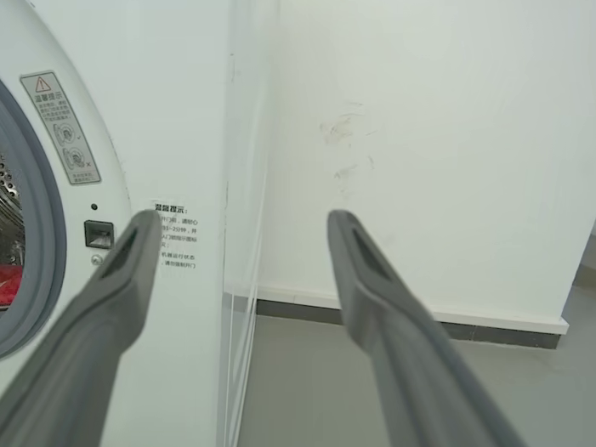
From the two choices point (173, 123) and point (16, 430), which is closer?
point (16, 430)

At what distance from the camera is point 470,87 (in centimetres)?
84.8

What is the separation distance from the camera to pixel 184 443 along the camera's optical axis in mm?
367

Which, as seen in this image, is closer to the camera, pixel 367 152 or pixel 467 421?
pixel 467 421

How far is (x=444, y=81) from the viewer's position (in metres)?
0.843

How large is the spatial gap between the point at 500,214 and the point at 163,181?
0.846 metres

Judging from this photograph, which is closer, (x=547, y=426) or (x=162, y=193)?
(x=162, y=193)

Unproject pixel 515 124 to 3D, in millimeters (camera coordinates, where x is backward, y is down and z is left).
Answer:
(-874, -197, -425)

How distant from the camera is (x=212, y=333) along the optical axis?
1.041ft

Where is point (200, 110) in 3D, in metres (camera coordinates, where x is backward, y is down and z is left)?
(-0.251, -0.070, 0.060)

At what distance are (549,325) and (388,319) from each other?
1100 millimetres

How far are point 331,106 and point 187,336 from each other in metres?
0.655

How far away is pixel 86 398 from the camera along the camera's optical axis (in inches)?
2.67

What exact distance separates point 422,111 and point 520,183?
25.6 centimetres

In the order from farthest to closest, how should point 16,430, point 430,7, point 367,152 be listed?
point 367,152 > point 430,7 > point 16,430

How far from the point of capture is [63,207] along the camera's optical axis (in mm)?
301

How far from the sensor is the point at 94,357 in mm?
72

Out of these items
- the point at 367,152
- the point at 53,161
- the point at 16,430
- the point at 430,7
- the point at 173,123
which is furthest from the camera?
the point at 367,152

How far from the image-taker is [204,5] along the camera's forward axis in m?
0.227

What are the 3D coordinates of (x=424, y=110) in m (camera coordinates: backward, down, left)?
(-0.866, -0.228, -0.250)

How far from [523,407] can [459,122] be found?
56.5cm

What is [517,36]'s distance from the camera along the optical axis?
0.812 metres

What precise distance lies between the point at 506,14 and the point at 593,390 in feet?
2.533
